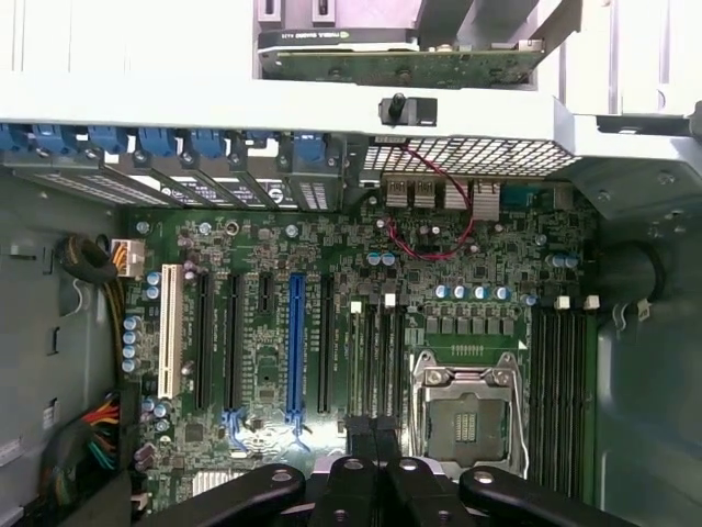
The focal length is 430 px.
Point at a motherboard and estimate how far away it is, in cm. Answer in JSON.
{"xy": [281, 326], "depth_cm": 29.4}
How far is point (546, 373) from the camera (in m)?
0.297
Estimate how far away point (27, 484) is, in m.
0.213
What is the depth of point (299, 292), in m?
0.286
